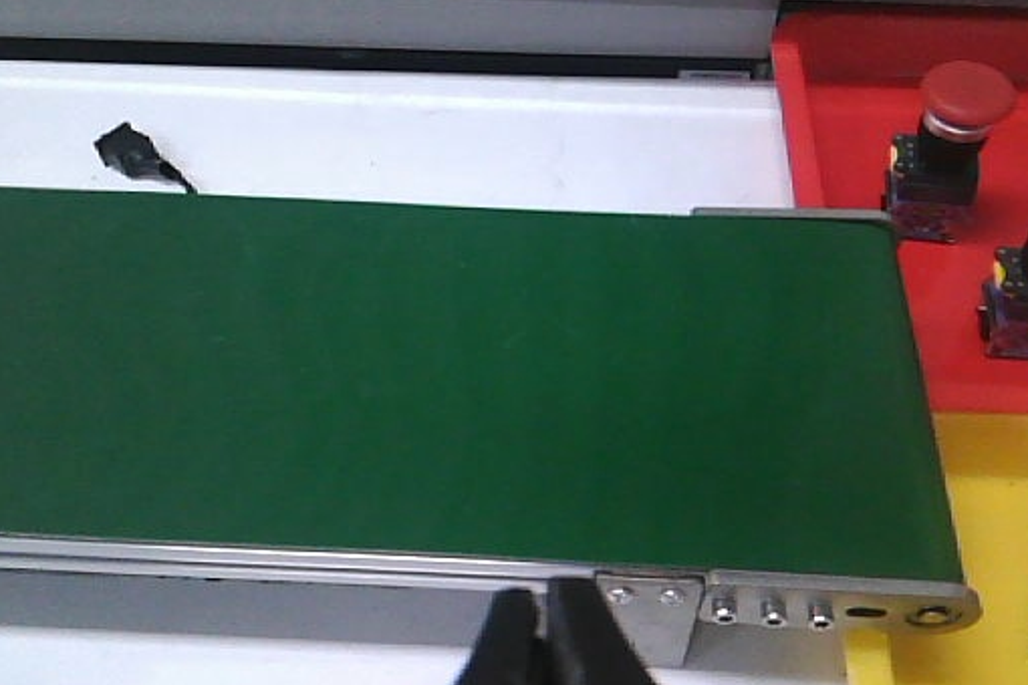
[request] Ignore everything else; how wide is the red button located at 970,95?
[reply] For the red button located at 970,95, the width is 3.6 cm.
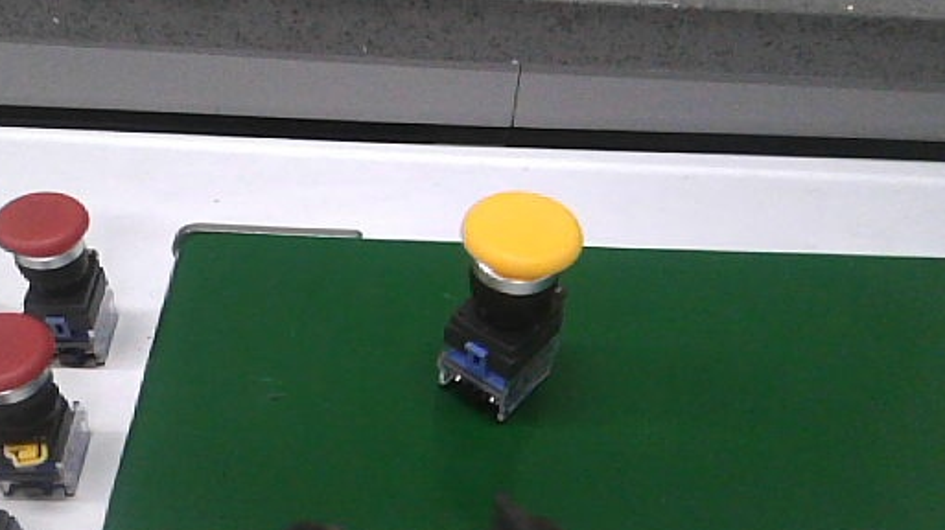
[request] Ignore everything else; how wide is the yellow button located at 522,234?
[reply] For the yellow button located at 522,234, the width is 3.7 cm.
